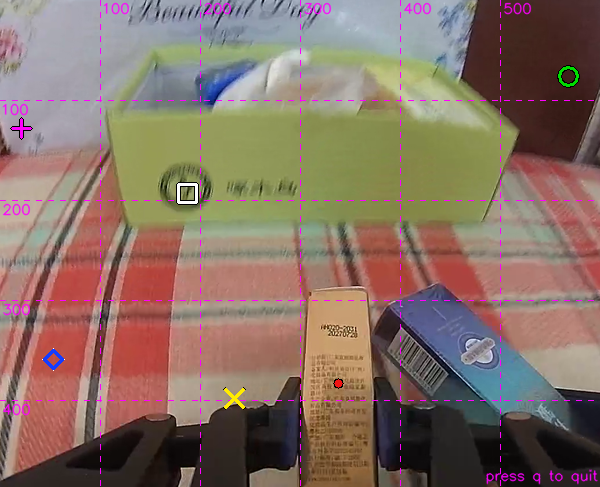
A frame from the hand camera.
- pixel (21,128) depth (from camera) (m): 0.37
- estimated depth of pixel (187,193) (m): 0.28
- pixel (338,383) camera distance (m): 0.13
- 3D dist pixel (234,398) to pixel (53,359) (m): 0.11
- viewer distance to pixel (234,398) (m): 0.20
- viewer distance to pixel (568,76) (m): 0.41
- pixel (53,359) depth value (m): 0.20
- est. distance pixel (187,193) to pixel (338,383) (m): 0.19
